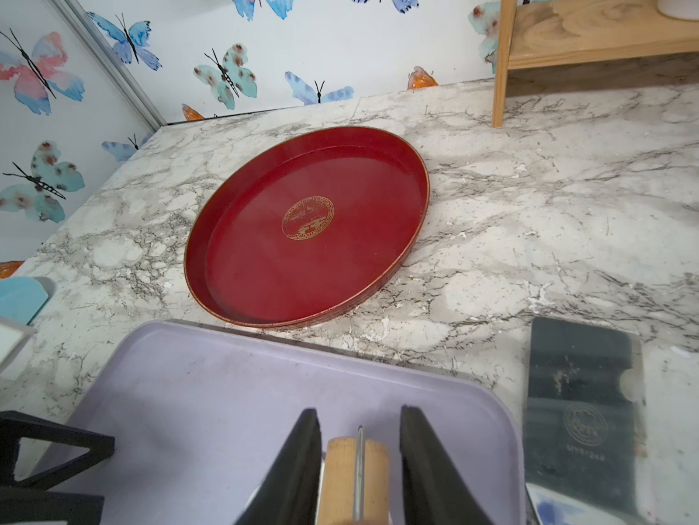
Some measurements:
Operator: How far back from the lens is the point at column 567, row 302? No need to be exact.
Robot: Approximately 23 centimeters.
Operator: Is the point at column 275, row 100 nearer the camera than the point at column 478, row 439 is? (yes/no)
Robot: No
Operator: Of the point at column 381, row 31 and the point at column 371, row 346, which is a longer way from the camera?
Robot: the point at column 381, row 31
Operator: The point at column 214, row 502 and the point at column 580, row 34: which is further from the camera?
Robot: The point at column 580, row 34, by depth.
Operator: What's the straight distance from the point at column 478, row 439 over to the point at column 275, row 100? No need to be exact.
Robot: roughly 65 centimeters
